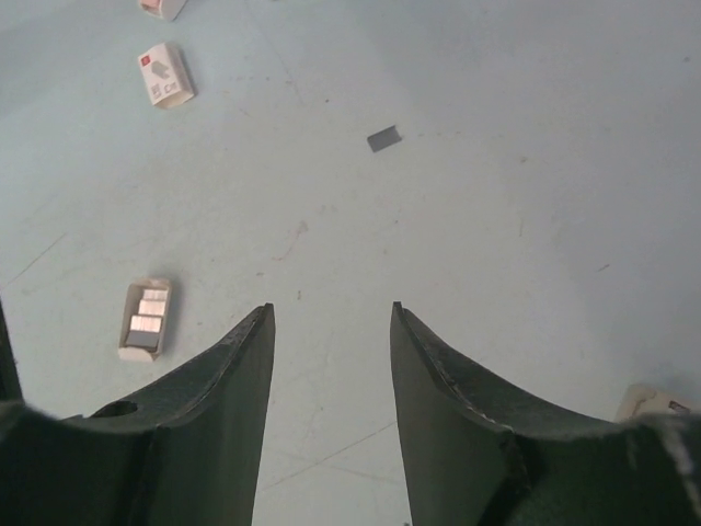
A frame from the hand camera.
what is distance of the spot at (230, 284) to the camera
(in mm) 384 mm
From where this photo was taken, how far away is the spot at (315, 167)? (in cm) 40.1 cm
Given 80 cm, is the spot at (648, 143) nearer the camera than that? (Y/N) Y
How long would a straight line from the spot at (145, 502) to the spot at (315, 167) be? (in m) 0.364 m
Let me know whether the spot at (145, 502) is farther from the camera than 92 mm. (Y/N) N
